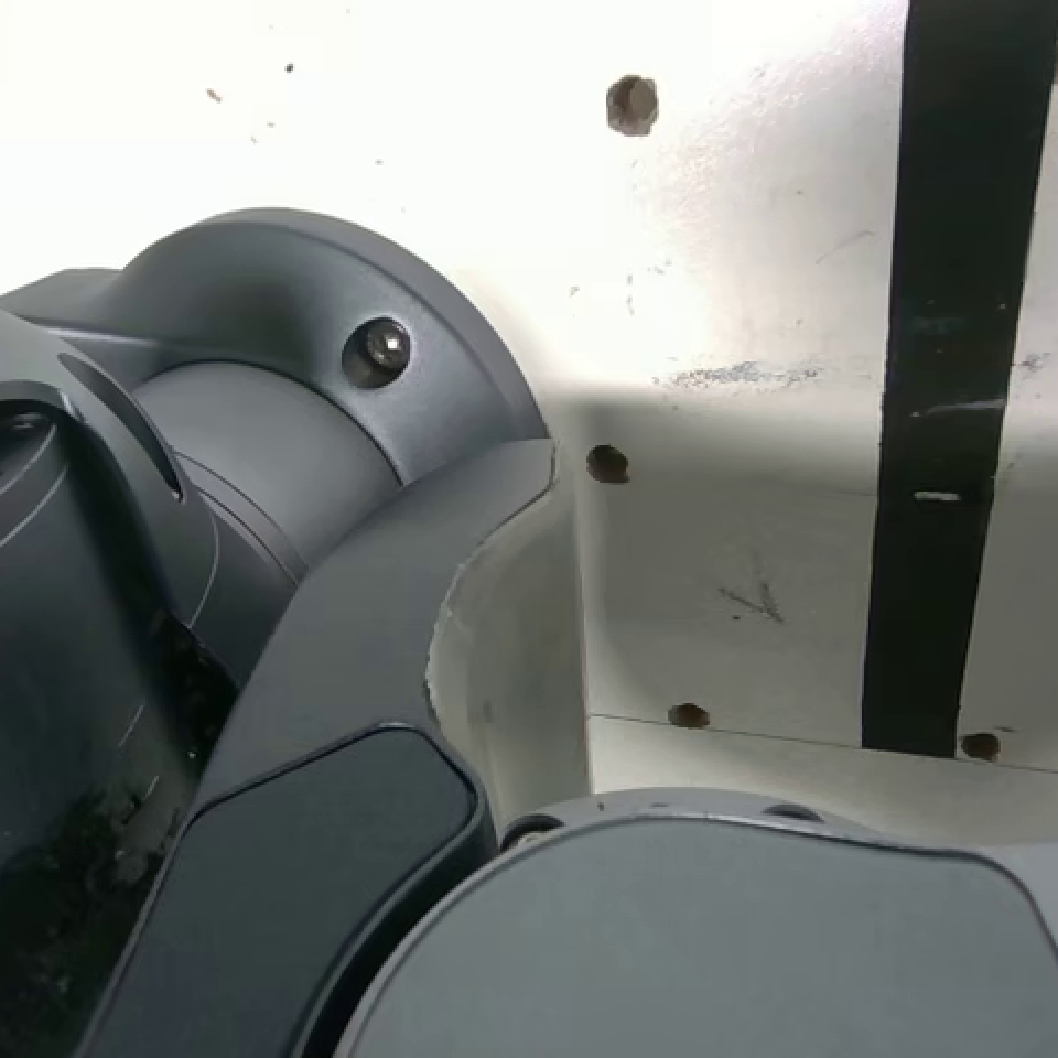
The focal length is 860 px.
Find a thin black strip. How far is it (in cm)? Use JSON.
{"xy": [979, 56], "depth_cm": 12.0}
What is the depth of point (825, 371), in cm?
15.2
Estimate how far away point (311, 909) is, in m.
0.062
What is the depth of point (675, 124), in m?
0.136
